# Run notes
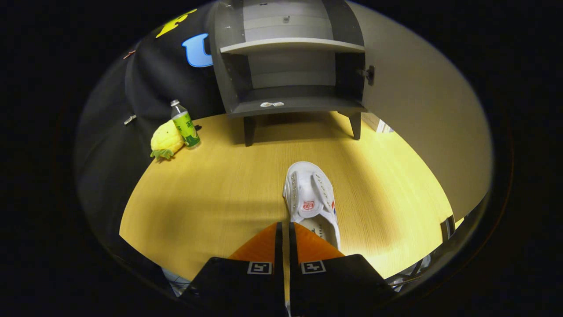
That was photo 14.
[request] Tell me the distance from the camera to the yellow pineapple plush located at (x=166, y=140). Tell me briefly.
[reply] Depth: 349 millimetres.
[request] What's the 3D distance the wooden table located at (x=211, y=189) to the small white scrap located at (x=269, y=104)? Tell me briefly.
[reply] 261 millimetres
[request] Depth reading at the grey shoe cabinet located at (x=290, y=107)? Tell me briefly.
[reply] It's about 292 millimetres away.
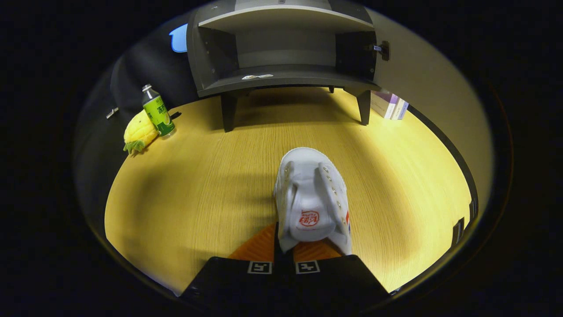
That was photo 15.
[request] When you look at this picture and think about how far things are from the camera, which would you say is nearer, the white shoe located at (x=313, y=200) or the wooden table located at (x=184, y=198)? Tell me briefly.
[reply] That would be the white shoe.
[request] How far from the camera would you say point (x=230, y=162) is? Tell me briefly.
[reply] It's about 231 millimetres away.
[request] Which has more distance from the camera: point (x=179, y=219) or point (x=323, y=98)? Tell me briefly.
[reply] The farther one is point (x=323, y=98).
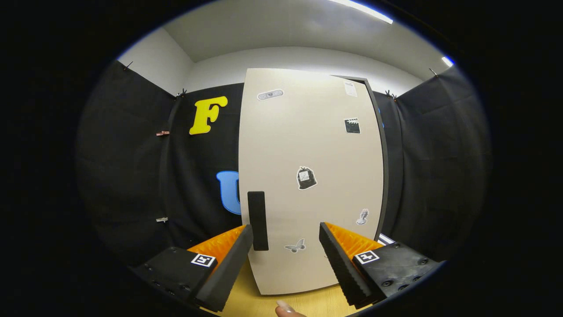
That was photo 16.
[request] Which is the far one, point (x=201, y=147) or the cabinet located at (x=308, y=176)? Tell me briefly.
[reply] I'd go with point (x=201, y=147).
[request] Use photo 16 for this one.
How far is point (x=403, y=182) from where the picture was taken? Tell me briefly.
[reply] I'd say 766 millimetres.
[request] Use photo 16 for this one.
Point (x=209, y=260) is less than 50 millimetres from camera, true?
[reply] No.
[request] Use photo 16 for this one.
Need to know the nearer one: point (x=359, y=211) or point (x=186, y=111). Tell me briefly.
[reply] Point (x=359, y=211) is closer to the camera.
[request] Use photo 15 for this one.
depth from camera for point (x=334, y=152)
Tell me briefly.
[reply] It's about 237 millimetres away.
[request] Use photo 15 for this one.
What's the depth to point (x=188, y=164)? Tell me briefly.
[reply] The camera is 230 millimetres from point (x=188, y=164).
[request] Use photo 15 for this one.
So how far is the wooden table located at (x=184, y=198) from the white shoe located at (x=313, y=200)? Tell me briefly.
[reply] About 199 millimetres apart.
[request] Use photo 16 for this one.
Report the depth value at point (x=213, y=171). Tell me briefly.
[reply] Depth: 749 millimetres.
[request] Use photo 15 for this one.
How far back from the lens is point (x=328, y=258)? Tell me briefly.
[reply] Point (x=328, y=258) sits about 67 millimetres away.
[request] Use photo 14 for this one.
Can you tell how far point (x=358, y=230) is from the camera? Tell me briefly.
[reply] Looks like 197 millimetres.
